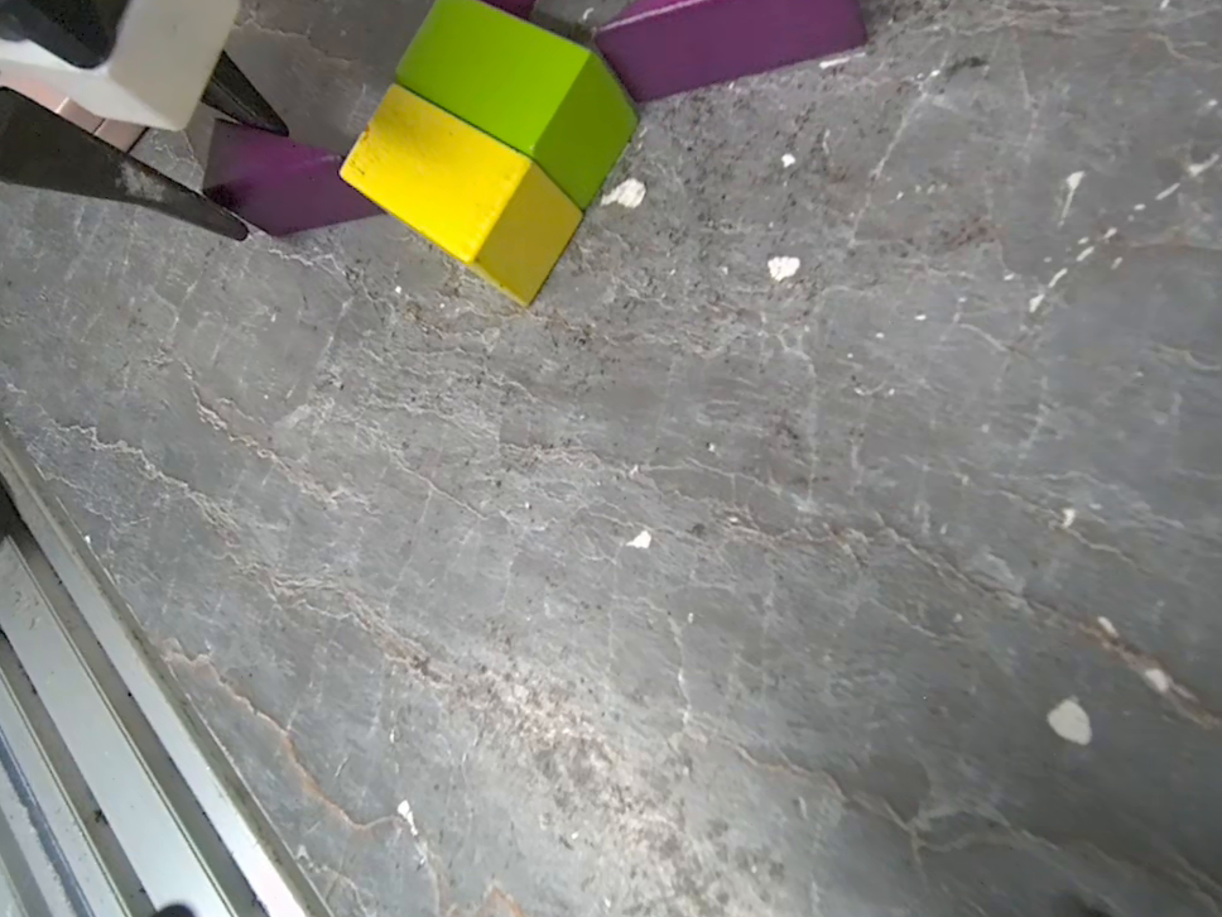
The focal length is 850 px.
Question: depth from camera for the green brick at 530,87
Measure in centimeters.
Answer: About 22cm from the camera.

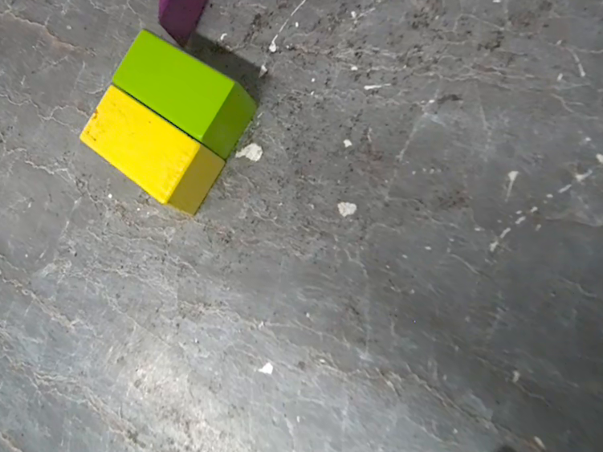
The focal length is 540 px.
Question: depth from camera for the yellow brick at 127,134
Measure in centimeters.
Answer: About 25cm from the camera.

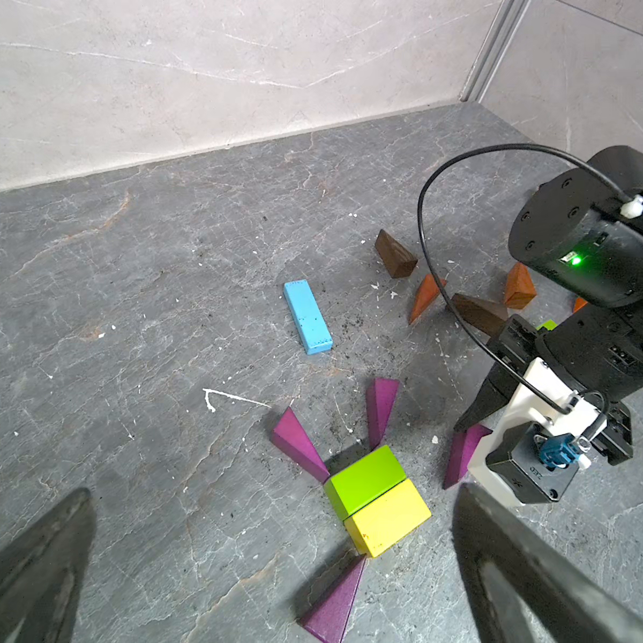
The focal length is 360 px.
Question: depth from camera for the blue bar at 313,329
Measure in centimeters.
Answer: About 39cm from the camera.

